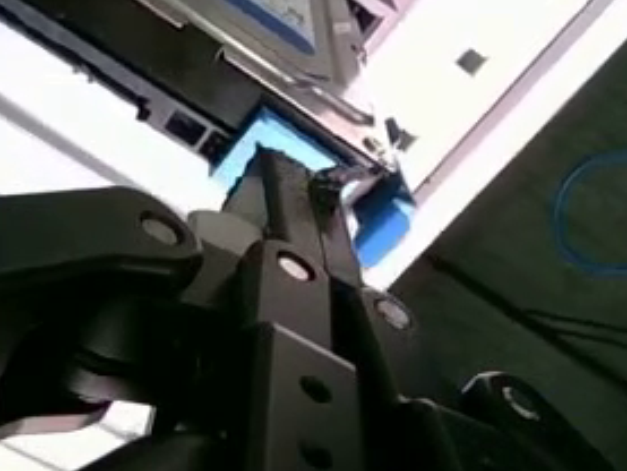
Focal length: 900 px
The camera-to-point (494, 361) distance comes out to 1.451 m.
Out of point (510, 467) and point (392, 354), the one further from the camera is point (392, 354).
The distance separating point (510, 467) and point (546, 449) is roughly 0.020 m.
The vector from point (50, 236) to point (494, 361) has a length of 1.401 m.
